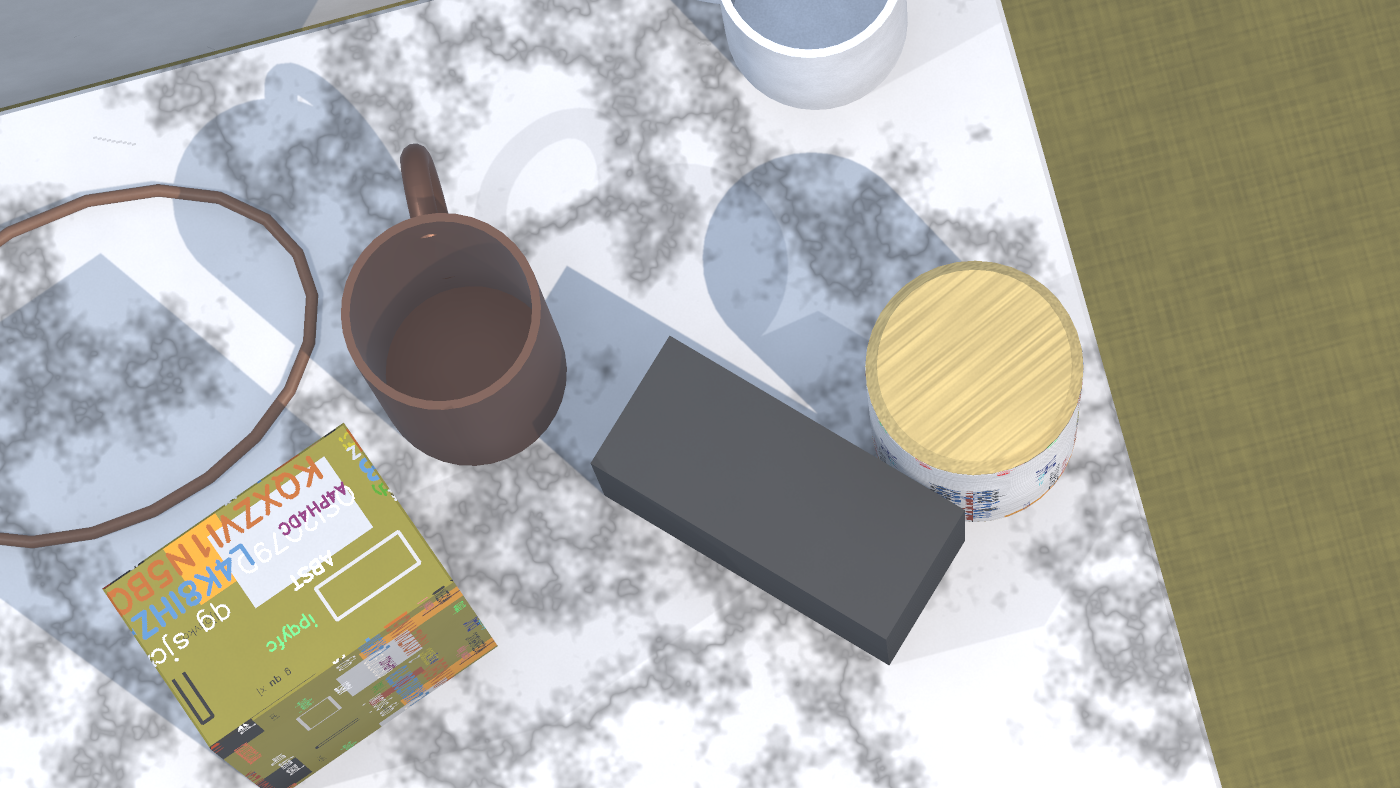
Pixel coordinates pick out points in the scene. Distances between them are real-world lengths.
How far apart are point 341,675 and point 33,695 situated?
18.6 cm

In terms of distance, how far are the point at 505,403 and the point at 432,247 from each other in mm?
65

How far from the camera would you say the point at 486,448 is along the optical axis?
181.5cm

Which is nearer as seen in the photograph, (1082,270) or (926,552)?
(926,552)

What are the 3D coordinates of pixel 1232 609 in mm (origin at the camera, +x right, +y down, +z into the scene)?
(289, 117, 2772)

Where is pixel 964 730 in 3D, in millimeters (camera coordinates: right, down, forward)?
(94, 120, 1819)

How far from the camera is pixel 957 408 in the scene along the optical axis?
172.8cm

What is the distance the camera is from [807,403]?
6.047 feet

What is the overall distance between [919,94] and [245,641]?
1.152 ft

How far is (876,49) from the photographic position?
181.2 centimetres

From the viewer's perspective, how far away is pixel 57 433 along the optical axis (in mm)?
1856

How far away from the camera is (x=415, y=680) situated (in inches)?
70.48

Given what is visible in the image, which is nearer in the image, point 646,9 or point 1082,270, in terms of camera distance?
point 646,9

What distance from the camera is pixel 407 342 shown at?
1.851 meters

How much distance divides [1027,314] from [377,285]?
0.229m

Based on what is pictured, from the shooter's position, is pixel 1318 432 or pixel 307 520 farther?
pixel 1318 432

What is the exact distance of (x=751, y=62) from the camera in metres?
1.827
